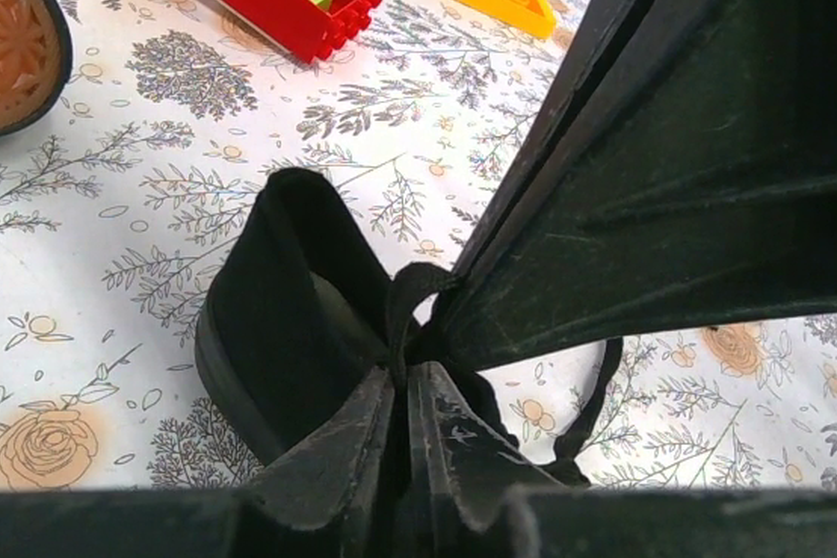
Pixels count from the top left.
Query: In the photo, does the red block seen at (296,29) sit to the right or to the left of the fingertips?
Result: left
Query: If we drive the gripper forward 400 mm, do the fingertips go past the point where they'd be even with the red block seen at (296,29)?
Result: yes
